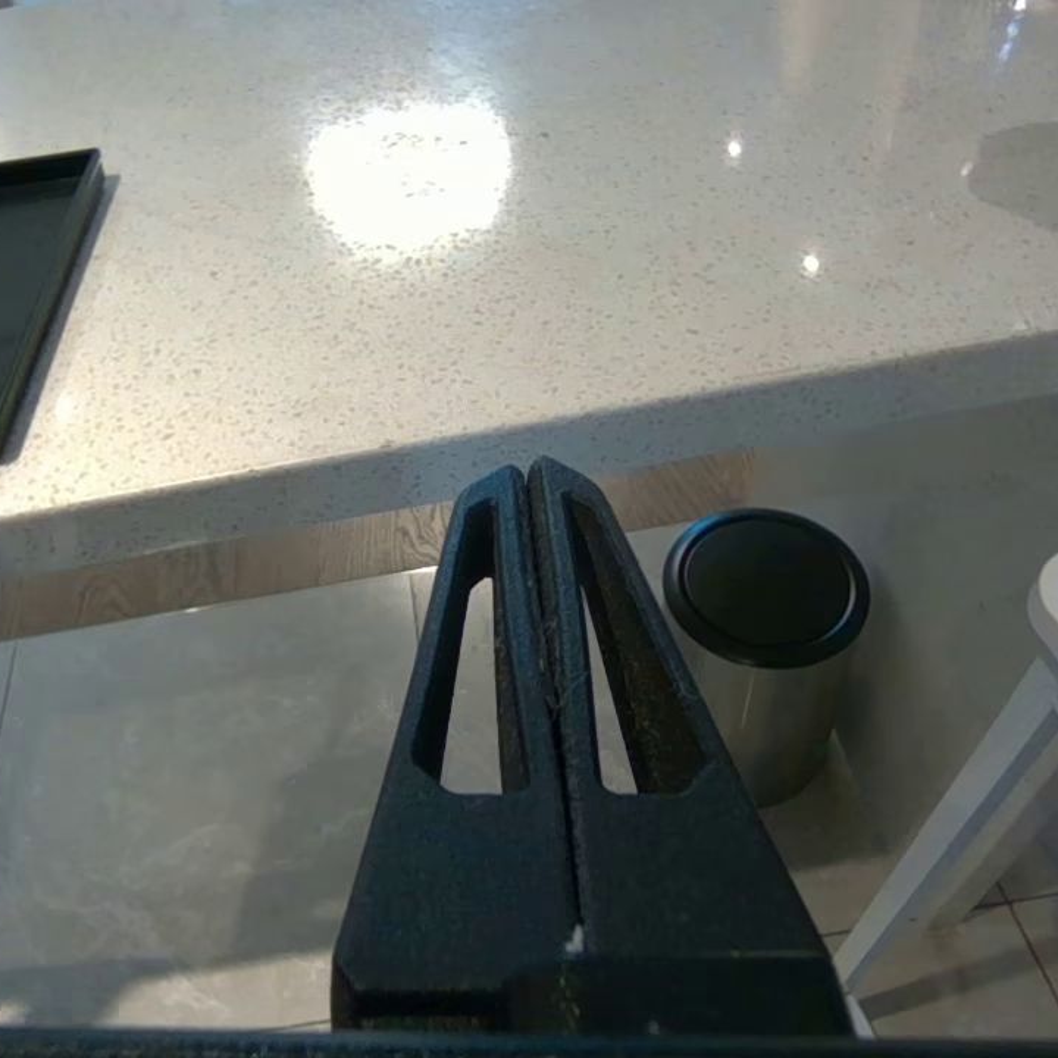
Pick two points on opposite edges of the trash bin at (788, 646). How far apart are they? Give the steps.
True size ~ 28.2 cm
Edge pixels: (734, 511), (827, 743)
Size in the image = sqrt((827 - 734)**2 + (743 - 511)**2) = 250 px
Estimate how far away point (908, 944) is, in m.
1.007
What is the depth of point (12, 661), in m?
1.370
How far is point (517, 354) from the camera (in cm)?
41.6
